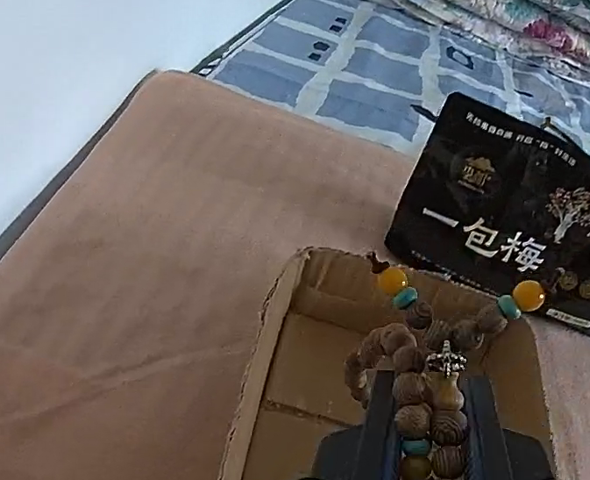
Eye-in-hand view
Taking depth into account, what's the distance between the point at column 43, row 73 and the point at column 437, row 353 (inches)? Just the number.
14.8
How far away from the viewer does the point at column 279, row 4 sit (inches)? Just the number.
37.0
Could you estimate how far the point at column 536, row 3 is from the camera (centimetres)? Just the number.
97.4
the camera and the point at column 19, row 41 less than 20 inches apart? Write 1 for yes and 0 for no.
1
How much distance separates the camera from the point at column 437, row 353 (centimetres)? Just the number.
12.1
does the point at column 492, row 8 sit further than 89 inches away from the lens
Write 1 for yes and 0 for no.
0
